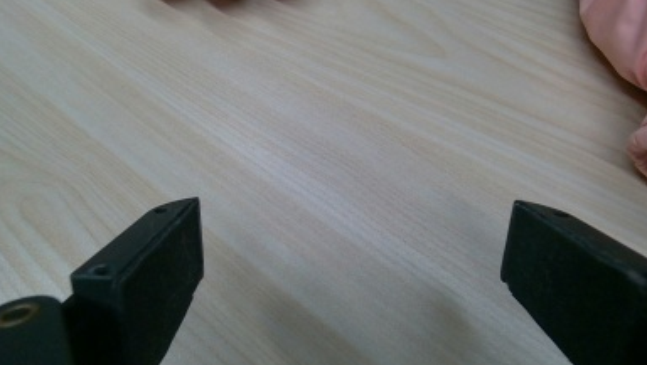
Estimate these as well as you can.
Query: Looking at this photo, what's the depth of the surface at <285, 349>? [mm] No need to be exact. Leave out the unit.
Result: 112
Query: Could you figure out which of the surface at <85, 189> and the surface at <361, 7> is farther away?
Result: surface at <361, 7>
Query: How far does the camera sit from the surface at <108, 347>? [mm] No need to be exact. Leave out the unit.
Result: 60
